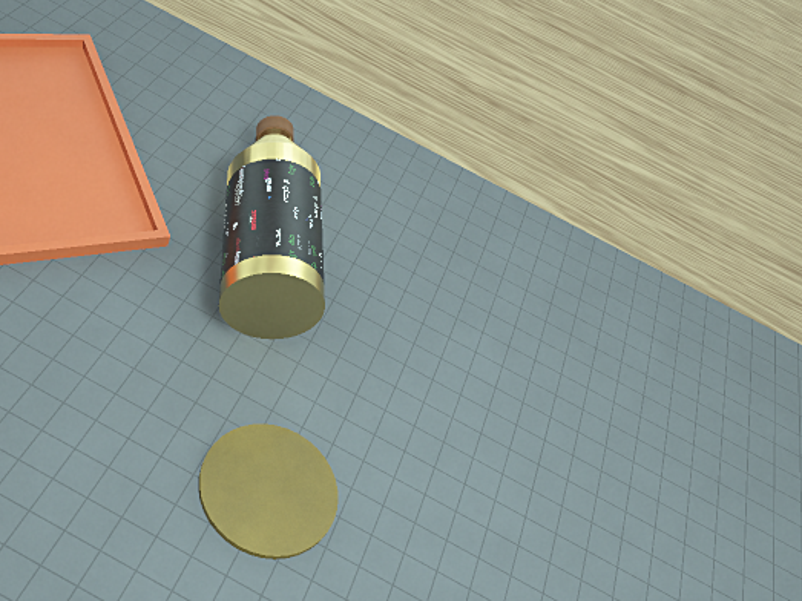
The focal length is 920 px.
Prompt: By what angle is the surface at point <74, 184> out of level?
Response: Roughly 0 deg.

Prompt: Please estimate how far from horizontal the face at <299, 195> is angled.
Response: Roughly 17 deg.

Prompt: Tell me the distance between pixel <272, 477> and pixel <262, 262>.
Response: Roughly 0.13 metres.

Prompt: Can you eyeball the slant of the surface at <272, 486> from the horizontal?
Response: Roughly 0 deg.

